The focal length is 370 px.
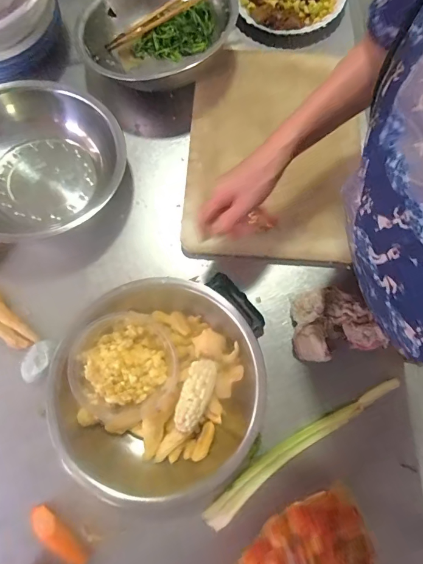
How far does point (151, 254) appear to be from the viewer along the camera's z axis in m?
0.62

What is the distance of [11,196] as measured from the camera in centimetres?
60.2

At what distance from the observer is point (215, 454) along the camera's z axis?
1.776 feet

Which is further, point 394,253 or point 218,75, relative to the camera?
point 218,75

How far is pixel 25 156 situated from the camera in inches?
24.99

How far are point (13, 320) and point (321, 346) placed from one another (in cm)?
46.4

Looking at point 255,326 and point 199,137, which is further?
point 199,137

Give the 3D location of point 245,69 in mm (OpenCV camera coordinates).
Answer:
(62, -392, 639)

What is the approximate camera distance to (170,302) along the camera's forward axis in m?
0.58

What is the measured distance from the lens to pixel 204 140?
0.62 meters

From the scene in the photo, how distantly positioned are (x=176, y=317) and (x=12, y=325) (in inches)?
9.78

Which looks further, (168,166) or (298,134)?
(168,166)

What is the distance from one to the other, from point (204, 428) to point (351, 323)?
26.3 cm

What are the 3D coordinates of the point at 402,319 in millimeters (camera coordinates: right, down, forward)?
(145, 28, 274)

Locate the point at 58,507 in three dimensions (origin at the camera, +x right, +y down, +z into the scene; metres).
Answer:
(-0.213, 0.314, 0.560)

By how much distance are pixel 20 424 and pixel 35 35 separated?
64.0cm

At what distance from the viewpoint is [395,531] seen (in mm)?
498

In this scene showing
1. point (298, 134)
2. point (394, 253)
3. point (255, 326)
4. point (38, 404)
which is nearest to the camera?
point (394, 253)

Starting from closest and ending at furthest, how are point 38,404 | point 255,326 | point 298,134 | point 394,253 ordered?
point 394,253 → point 298,134 → point 255,326 → point 38,404

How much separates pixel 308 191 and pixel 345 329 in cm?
22.9

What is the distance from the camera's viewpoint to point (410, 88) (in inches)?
8.62

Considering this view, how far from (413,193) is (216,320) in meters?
0.39

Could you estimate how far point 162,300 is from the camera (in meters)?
0.58
